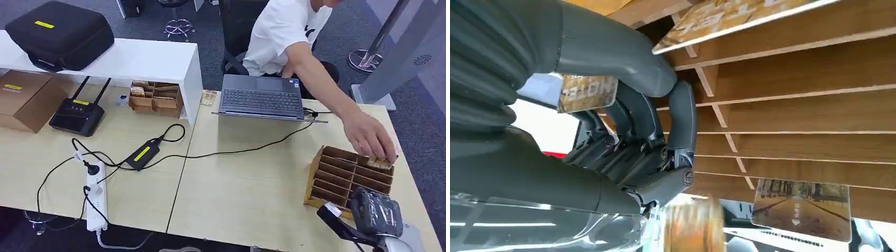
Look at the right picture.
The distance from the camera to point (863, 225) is 1408 millimetres.
